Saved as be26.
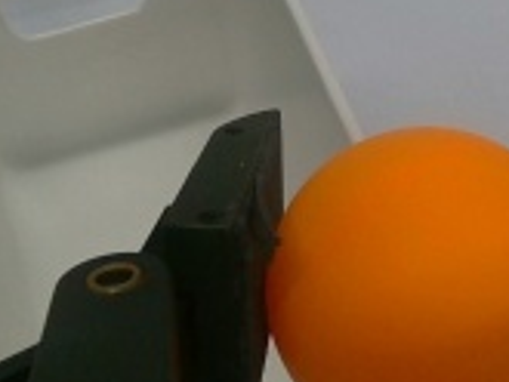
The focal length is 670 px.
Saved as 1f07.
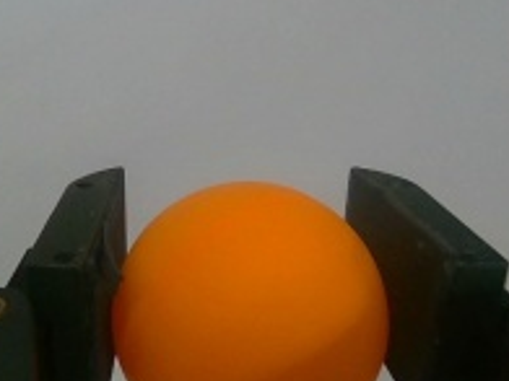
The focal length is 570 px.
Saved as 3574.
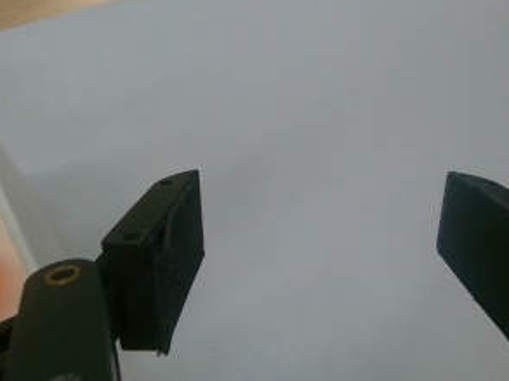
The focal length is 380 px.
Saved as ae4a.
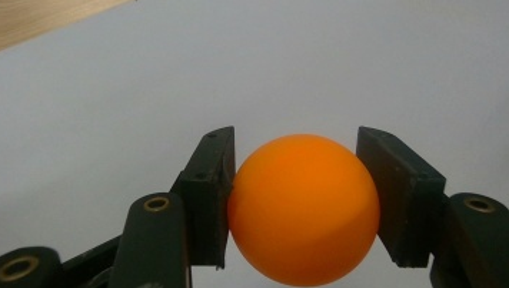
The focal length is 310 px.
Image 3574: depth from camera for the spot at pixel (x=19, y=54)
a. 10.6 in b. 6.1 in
a.
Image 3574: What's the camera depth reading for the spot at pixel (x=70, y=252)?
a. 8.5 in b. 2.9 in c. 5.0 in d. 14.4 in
a.
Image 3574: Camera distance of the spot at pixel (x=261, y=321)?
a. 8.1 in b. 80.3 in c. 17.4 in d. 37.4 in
a.
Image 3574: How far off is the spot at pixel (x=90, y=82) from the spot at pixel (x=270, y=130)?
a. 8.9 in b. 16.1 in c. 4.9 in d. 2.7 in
c.
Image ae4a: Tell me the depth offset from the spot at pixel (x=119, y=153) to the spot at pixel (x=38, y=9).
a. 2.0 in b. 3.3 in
b.
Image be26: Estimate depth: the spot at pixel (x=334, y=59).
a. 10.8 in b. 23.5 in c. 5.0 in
a.
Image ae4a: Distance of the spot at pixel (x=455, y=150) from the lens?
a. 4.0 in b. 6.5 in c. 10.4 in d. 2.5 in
c.
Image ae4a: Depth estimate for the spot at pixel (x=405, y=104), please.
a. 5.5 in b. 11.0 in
b.
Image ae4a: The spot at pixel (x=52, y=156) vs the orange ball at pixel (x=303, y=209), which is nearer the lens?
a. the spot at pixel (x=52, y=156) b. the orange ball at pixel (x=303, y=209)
b.
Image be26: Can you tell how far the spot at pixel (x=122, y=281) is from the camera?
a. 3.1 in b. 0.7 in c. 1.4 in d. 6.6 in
a.
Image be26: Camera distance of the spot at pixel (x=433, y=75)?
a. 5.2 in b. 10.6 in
b.
